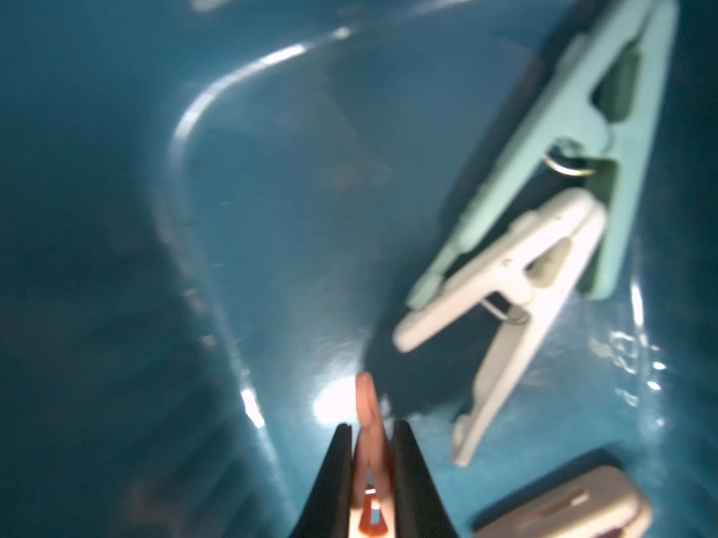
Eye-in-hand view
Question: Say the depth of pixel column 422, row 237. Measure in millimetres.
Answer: 86 millimetres

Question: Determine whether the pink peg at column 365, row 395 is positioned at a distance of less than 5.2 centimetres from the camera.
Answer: No

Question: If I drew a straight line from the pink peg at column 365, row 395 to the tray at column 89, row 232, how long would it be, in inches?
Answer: 3.4 inches

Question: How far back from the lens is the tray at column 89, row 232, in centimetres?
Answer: 8.1 centimetres

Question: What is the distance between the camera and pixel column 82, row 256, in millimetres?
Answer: 79 millimetres

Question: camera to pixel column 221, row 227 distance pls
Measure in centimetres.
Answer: 9.8 centimetres

